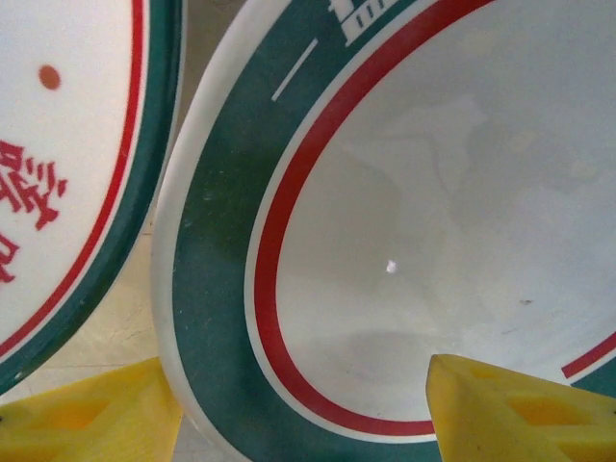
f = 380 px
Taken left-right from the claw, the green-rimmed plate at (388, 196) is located 2.0 centimetres to the right.
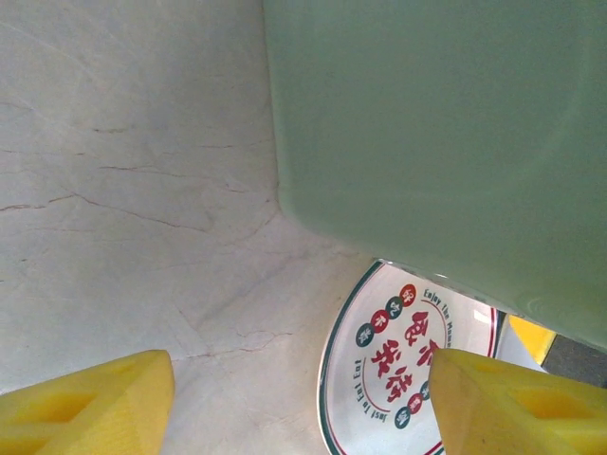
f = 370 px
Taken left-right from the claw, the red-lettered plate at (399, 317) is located 7.2 centimetres to the right.
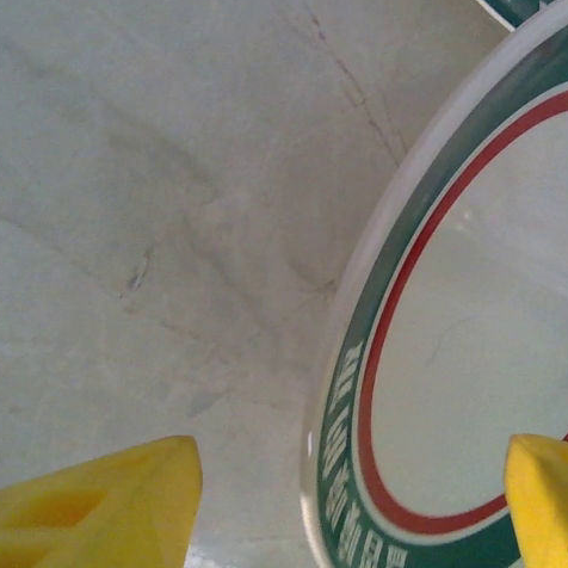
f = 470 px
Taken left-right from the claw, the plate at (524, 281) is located 5.9 centimetres to the right.
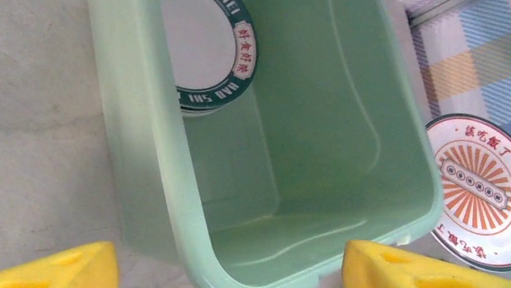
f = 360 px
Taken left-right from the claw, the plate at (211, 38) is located 1.9 centimetres to the left.
